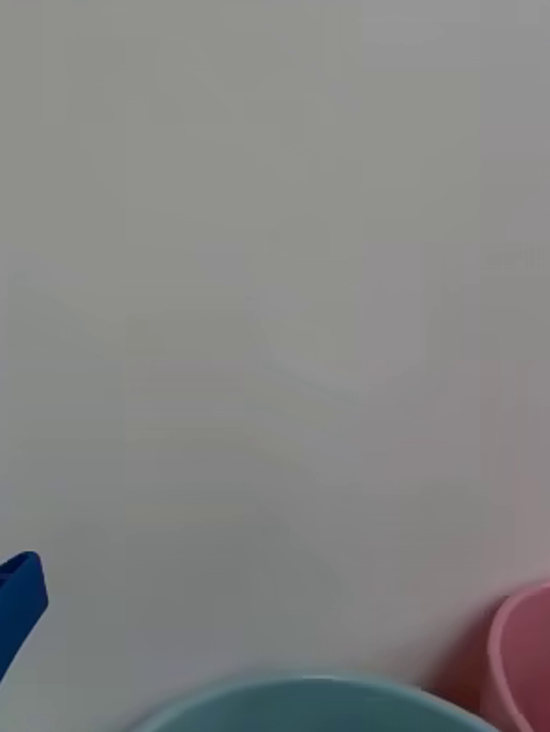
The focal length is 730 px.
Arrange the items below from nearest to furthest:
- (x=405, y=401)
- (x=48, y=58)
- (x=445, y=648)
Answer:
(x=48, y=58) < (x=405, y=401) < (x=445, y=648)

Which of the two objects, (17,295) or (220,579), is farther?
(220,579)

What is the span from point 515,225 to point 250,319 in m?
0.11

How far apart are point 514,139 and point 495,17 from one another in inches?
1.52

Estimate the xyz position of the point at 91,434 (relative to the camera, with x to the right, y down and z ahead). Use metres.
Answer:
(-0.049, 0.018, 0.198)

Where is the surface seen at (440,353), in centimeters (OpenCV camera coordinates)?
(5.8, -0.5, 25.2)

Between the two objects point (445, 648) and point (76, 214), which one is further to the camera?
point (445, 648)

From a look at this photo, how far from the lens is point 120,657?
0.749 feet

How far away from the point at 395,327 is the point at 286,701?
13.8cm

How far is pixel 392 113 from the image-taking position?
0.690 ft

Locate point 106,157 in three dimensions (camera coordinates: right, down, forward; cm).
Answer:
(-4.0, -5.0, 17.7)

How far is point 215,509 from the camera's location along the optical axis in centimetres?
22.7

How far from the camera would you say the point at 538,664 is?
0.34 metres

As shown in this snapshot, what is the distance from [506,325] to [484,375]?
0.066 ft

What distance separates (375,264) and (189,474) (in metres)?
0.09

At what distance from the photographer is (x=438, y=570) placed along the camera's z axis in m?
0.29

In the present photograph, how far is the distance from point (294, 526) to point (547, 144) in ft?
0.52

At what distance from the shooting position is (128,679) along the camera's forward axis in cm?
23.2

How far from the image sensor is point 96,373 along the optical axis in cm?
19.3

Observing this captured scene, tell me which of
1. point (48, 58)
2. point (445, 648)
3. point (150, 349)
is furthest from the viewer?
point (445, 648)

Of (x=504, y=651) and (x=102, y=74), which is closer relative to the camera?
(x=102, y=74)

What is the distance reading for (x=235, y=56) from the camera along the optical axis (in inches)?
7.22

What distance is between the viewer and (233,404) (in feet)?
0.71
